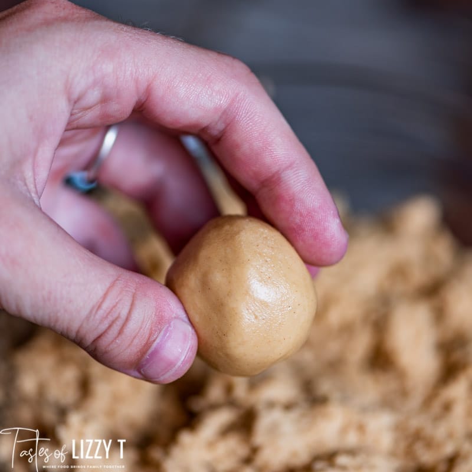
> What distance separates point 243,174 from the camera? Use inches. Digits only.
8.0
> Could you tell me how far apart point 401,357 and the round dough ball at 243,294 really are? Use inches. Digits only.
2.7
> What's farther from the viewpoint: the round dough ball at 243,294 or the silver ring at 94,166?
silver ring
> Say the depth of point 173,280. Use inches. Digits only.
7.5
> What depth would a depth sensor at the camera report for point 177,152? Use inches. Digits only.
9.5
